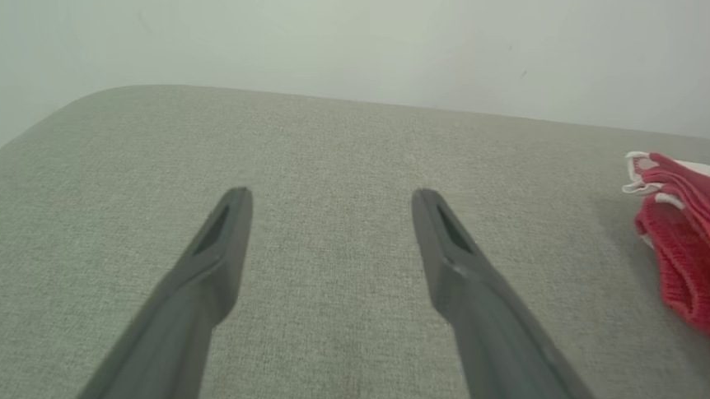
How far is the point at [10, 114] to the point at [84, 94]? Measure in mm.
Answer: ~165 millimeters
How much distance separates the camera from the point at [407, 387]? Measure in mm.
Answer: ~190 millimeters
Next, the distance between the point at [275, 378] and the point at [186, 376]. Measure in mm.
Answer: ~131 millimeters
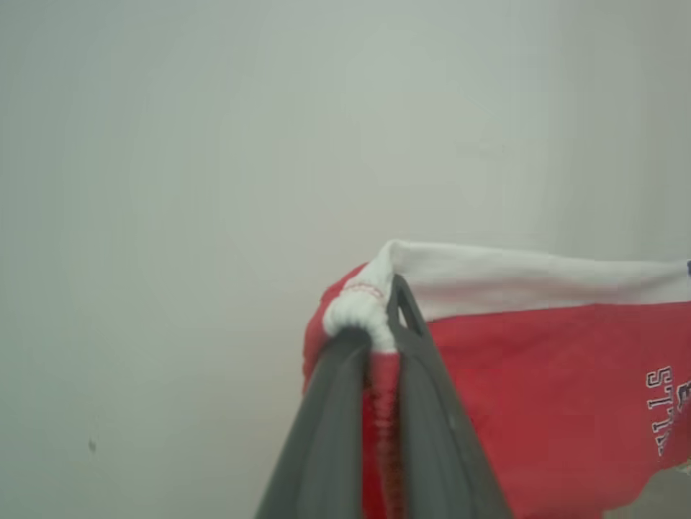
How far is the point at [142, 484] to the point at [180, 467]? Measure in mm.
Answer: ~28 millimeters
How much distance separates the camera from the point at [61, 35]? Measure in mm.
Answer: ~274 millimeters
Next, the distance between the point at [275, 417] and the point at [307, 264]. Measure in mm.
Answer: ~138 millimeters
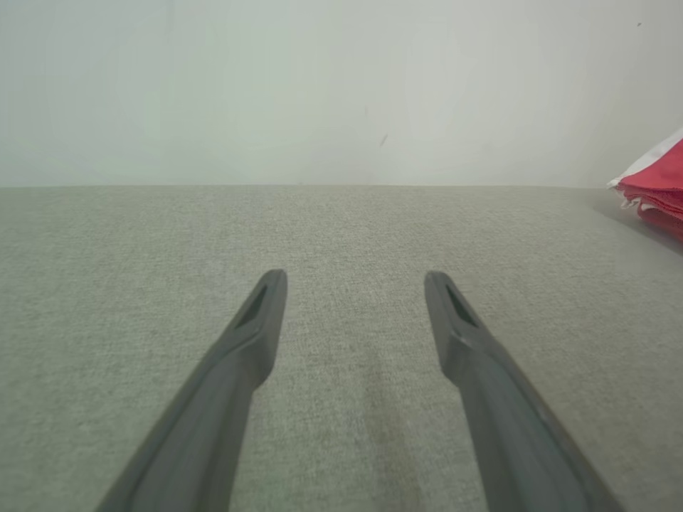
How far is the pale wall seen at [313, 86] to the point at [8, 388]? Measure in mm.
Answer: ~419 millimeters
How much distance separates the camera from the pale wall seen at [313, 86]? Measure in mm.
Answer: ~434 millimeters
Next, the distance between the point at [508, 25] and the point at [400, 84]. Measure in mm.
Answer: ~167 millimeters
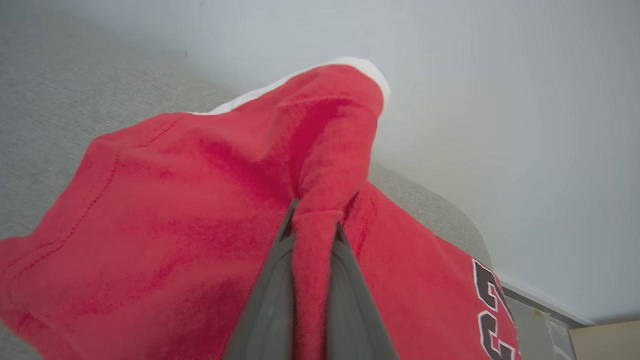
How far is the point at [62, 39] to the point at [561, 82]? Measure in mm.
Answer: ~598 millimeters
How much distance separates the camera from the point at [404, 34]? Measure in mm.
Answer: ~329 millimeters
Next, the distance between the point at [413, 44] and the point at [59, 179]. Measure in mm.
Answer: ~398 millimeters
